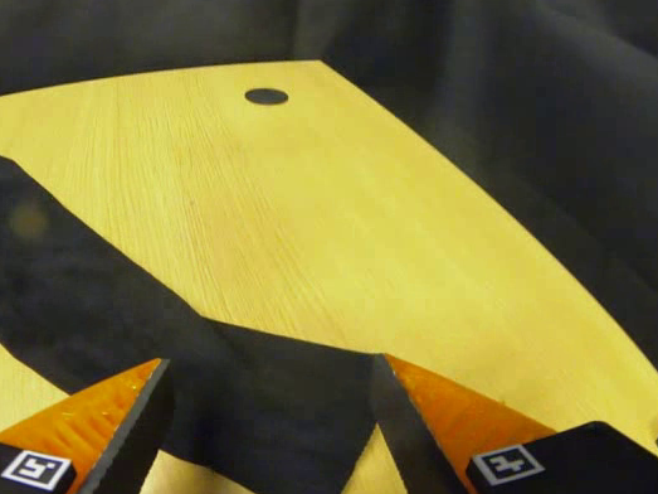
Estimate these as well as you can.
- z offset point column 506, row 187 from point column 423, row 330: 492 mm
